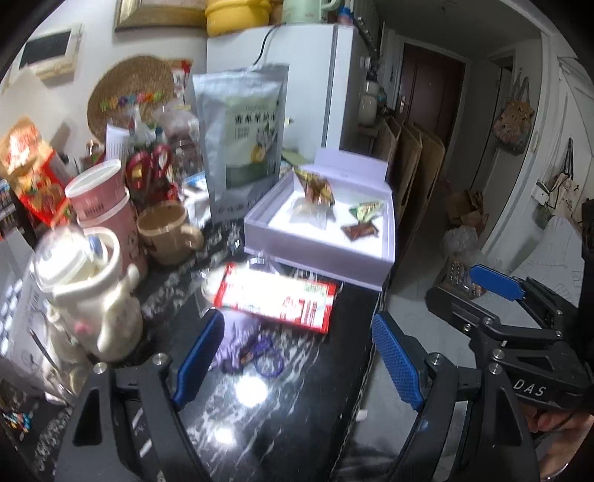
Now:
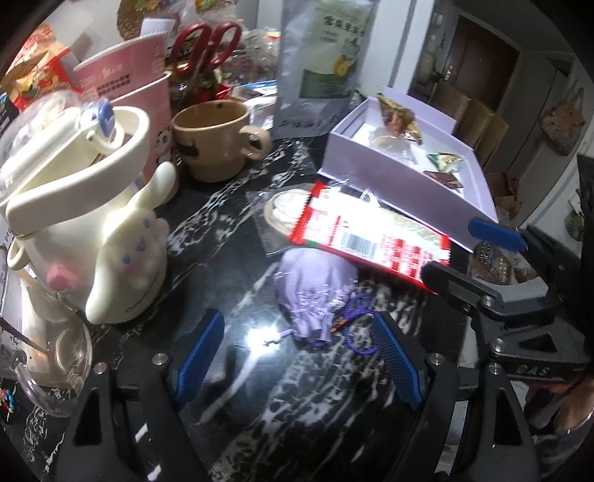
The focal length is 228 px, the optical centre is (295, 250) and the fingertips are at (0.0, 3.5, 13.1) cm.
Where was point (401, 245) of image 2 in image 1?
[289, 301]
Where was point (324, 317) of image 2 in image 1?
[232, 352]
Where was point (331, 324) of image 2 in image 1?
[238, 357]
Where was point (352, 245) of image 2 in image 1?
[251, 305]
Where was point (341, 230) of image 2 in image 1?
[243, 295]
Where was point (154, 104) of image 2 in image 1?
[122, 220]
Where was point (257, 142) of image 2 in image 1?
[193, 239]
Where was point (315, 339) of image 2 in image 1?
[230, 366]
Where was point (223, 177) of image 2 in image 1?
[177, 260]
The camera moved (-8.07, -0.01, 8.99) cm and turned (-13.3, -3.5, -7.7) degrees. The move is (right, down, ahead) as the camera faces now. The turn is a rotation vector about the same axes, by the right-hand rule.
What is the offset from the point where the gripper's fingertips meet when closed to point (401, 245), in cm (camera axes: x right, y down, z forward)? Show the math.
Match in image 1: (289, 301)
Lens distortion: too large to triangulate
Depth by eye ≈ 16.7 cm
Right of the camera ≈ 8.3 cm
Down from the camera ≈ -0.4 cm
From the fingertips = (right, down, depth) - fingertips = (8.3, -0.4, 16.7) - (0.0, 3.5, 13.1) = (8.3, -3.9, 3.6) cm
Would the fingertips close on that exact spot? no
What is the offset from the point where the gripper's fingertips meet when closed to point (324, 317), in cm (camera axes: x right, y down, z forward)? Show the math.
Match in image 1: (232, 352)
Lens distortion: too large to triangulate
Depth by eye ≈ 14.3 cm
Right of the camera = (x - centre x) × depth / focal length = (324 - 295) × 14.3 / 228 = 1.8 cm
Down from the camera = (y - centre y) × depth / focal length = (317 - 250) × 14.3 / 228 = 4.2 cm
From the fingertips = (right, down, depth) - fingertips = (1.8, 4.2, 14.3) - (0.0, 3.5, 13.1) = (1.8, 0.7, 1.2) cm
Would the fingertips close on that exact spot? maybe
